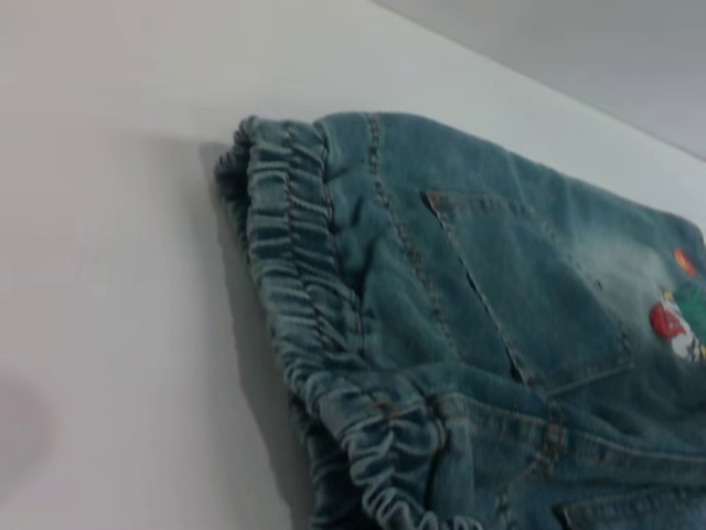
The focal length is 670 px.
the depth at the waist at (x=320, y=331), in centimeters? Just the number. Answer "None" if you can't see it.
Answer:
25.0
